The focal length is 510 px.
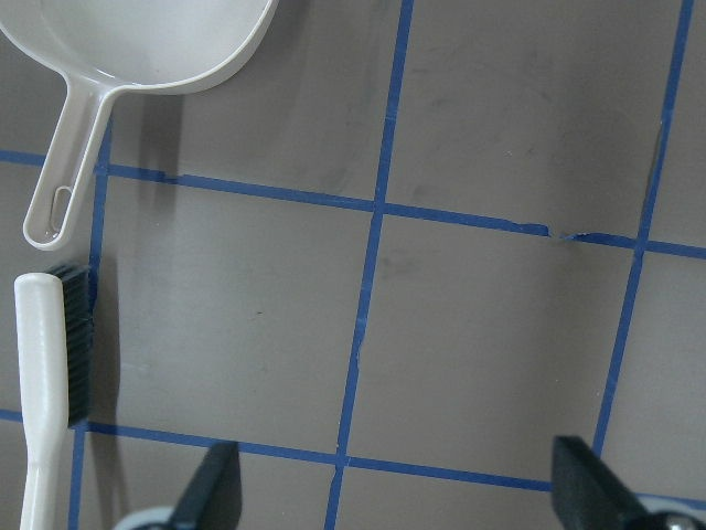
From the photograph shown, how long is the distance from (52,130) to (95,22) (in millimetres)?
99

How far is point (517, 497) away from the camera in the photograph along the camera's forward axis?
18.97 inches

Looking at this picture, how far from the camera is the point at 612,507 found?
11.0cm

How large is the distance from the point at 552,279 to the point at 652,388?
0.14 metres

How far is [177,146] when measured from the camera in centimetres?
44.3

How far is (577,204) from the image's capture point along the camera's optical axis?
0.45 metres

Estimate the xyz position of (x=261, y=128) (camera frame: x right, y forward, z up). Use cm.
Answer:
(-8.4, 44.1, 11.5)

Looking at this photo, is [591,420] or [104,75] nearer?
[104,75]

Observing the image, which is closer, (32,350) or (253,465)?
(32,350)

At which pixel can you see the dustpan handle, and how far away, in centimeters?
[66,167], 41.2 centimeters

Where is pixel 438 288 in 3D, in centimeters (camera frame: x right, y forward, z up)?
(7.1, 45.8, -2.4)

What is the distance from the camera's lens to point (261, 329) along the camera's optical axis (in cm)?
46.2

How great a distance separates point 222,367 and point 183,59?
27.2cm

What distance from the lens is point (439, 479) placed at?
480 mm

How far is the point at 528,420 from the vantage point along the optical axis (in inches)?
18.61

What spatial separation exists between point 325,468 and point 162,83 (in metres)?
0.38

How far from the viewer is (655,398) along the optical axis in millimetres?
470

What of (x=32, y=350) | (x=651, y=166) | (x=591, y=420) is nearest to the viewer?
(x=32, y=350)
